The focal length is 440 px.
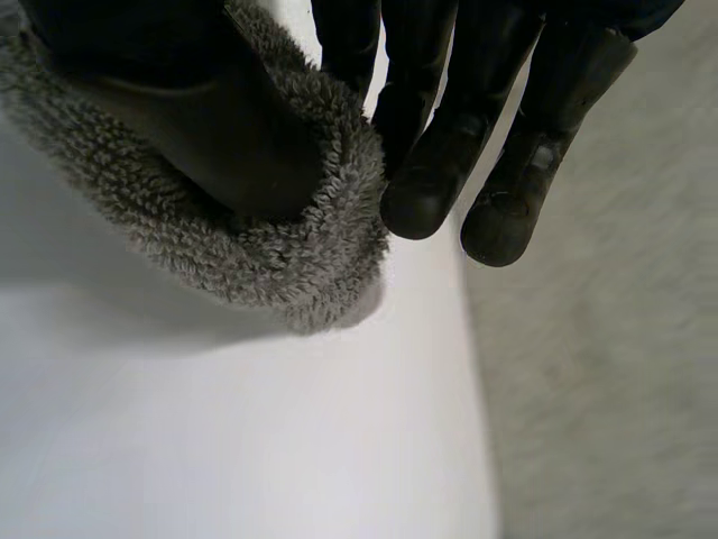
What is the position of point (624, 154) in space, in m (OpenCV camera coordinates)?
(0.343, -0.142, 0.558)

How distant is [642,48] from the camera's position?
1.786 ft

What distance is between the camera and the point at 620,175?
560mm

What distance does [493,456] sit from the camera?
659 millimetres

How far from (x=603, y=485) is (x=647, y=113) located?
48.7 cm

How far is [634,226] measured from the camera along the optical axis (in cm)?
55.6

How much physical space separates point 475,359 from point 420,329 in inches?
7.97

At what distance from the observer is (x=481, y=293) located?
65.6 centimetres

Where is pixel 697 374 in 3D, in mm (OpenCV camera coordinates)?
(416, 132, 532)

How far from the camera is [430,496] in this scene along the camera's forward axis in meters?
0.440

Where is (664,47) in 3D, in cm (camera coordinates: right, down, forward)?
(37.5, -26.4, 53.1)

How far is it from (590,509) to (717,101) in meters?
0.540

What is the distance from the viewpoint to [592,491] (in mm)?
596

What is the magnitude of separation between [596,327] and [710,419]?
0.525 feet

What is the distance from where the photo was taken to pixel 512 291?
2.079ft

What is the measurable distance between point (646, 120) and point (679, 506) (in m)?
0.484

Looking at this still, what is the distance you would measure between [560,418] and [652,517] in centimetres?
15.5

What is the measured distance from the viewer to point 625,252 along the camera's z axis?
0.562 metres
